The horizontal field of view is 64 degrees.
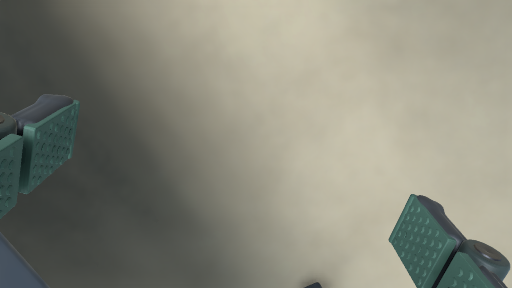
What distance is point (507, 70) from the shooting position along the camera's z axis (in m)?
1.016

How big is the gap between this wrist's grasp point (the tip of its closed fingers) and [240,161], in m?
0.922

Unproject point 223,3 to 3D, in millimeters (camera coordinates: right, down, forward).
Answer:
(-75, -324, 946)

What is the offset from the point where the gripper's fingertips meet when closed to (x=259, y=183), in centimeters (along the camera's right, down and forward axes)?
(1.4, 9.5, 94.5)

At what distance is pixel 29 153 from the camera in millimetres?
129

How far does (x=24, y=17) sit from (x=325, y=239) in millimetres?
960

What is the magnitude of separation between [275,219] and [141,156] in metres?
0.407

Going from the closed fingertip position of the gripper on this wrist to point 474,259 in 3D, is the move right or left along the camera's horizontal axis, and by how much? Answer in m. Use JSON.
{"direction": "right", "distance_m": 0.077}

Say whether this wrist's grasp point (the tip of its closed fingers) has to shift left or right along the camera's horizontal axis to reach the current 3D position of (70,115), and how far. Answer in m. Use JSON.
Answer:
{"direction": "left", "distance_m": 0.064}

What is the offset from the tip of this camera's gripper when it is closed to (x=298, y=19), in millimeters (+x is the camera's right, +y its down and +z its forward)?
(104, -305, 793)

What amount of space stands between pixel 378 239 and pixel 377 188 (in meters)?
0.167

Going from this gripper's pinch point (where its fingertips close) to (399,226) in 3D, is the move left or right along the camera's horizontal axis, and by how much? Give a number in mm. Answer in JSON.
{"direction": "right", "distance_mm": 66}

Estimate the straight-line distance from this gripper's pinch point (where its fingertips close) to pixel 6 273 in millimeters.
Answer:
144

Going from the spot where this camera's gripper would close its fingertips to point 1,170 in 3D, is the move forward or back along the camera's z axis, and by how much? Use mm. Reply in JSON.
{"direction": "back", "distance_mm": 57}

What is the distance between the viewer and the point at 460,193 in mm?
1138

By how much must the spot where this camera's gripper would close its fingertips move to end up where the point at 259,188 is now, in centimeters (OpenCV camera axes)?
(1.4, 10.9, 95.1)

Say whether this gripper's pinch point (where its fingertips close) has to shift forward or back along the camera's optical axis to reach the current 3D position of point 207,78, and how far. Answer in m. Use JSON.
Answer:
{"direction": "forward", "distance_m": 0.839}

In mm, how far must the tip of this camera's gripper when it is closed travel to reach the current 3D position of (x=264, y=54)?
852

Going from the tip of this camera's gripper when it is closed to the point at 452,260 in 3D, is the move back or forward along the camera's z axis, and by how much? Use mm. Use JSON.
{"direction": "back", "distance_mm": 32}

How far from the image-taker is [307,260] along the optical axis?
1209 mm
